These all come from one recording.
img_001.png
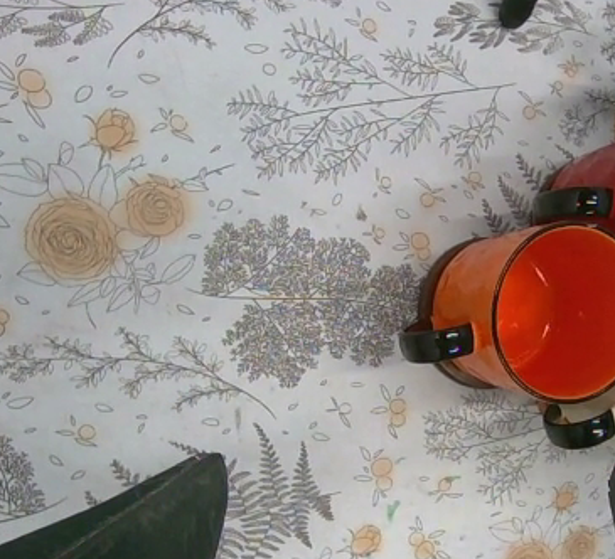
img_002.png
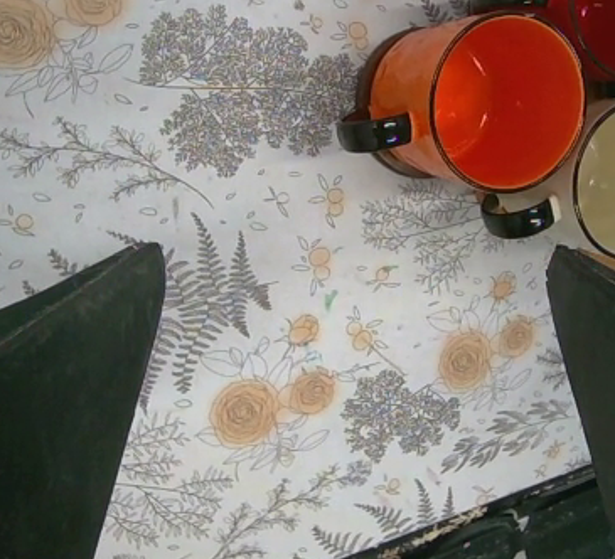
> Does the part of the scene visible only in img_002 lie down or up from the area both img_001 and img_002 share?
down
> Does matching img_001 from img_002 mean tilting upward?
yes
